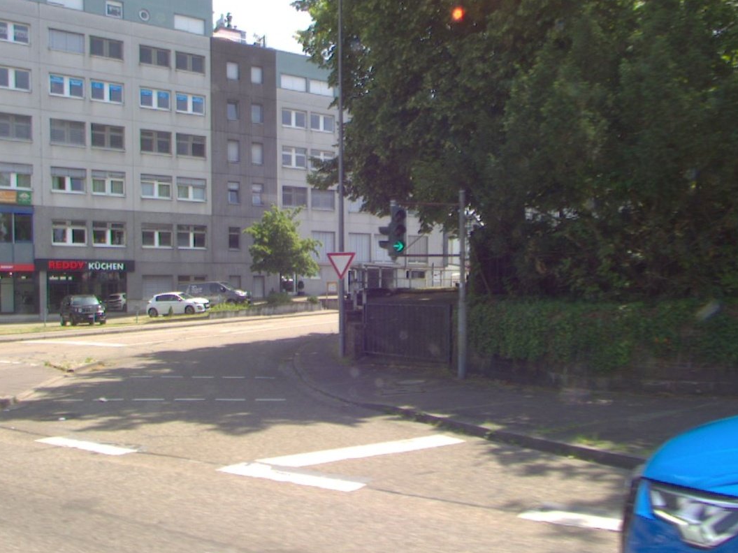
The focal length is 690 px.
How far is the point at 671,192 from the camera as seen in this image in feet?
32.4

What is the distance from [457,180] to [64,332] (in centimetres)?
2586

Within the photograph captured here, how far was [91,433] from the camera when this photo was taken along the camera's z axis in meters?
8.47

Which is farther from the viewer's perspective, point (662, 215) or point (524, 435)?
point (662, 215)

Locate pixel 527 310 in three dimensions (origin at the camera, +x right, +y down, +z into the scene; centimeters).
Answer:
(277, 58, 1219)

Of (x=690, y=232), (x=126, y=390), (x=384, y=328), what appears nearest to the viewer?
(x=690, y=232)

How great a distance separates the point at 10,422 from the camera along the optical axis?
9.33 meters

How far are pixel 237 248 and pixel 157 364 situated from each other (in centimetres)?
3867

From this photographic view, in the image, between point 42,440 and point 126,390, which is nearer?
point 42,440

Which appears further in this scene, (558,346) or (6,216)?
(6,216)

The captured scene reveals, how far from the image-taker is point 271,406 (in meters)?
10.9

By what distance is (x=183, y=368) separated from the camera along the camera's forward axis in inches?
693

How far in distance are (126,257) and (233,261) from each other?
8049mm

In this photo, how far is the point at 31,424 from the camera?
914cm

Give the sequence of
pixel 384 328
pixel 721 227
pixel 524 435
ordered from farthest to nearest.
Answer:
pixel 384 328
pixel 721 227
pixel 524 435

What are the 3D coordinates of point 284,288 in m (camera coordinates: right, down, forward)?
(-6.75, 0.91, 54.42)

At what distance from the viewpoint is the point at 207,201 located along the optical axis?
168ft

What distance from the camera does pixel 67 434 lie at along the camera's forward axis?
8375 mm

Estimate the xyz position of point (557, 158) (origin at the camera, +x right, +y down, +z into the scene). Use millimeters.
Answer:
(2861, -1731, 10725)

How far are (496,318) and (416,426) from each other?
4.53 metres

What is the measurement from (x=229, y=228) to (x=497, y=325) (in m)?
41.4

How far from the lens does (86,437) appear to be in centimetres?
822

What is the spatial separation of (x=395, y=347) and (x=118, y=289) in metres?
35.2
